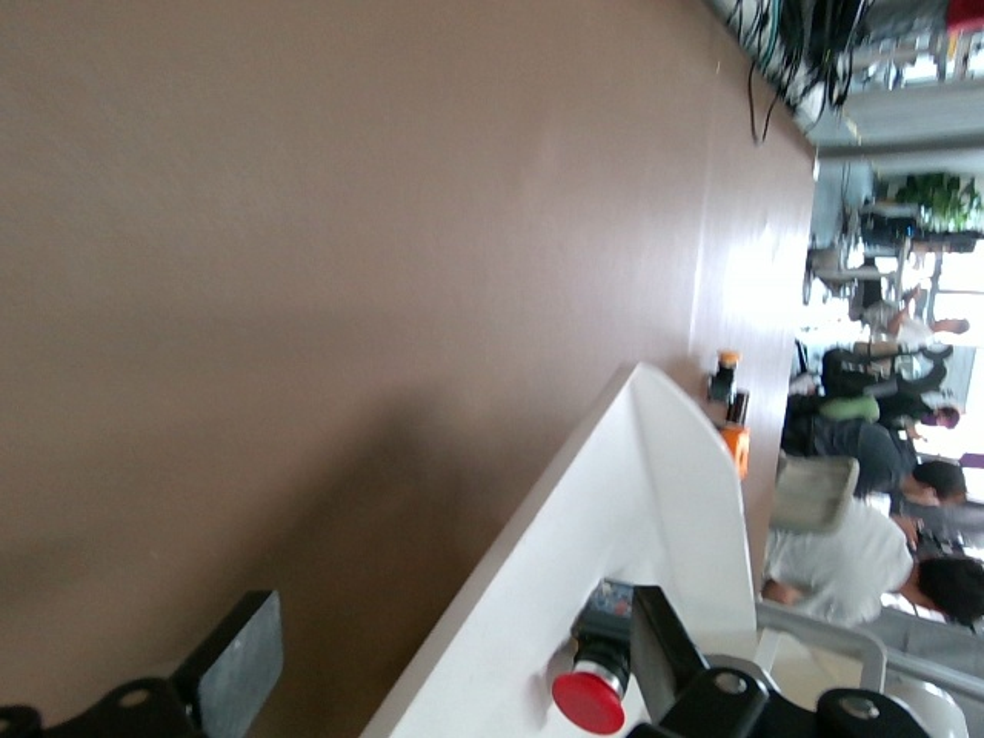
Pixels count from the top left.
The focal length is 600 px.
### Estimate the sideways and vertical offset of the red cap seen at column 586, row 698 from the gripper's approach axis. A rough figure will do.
right by 5 centimeters and down by 11 centimeters

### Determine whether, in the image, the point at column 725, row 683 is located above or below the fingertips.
below

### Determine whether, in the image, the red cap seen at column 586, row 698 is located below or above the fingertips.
below

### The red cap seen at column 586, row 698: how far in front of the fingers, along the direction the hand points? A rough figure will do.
12 centimeters

